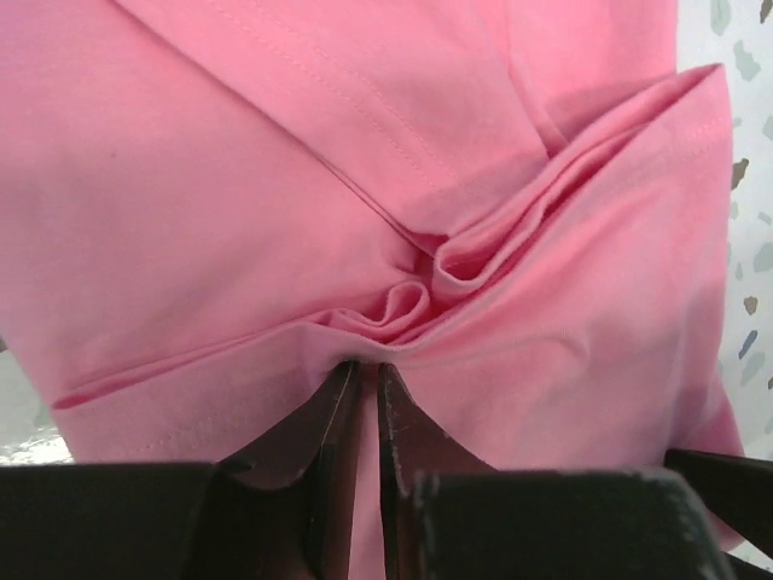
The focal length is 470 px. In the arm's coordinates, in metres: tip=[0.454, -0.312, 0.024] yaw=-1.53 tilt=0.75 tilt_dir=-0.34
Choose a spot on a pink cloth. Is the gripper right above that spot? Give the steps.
Pink cloth: pixel (465, 192)
Where the gripper would land: (368, 371)
Error right in the picture ≈ 0.029 m
Error up in the picture ≈ 0.056 m
Picture right, in the arm's axes = (cos(yaw), sin(yaw)) = (cos(-1.53), sin(-1.53)) = (0.041, -0.999)
Picture up, in the arm's axes = (-sin(yaw), cos(yaw)) = (0.999, 0.041)
Move = error right × picture right + error up × picture up = 0.029 × (0.041, -0.999) + 0.056 × (0.999, 0.041) = (0.057, -0.027) m
New position = tip + move = (0.454, -0.312) + (0.057, -0.027) = (0.511, -0.339) m
Length of the move = √(0.057² + (-0.027)²) = 0.063 m
Lined up (within 0.02 m)? 0.063 ≥ 0.02, so no
